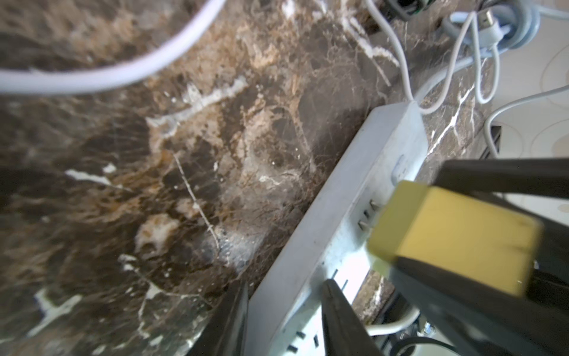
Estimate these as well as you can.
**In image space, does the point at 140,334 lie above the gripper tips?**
no

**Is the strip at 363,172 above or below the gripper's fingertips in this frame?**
above

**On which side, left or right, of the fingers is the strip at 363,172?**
right

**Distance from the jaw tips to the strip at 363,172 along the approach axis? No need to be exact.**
35 millimeters

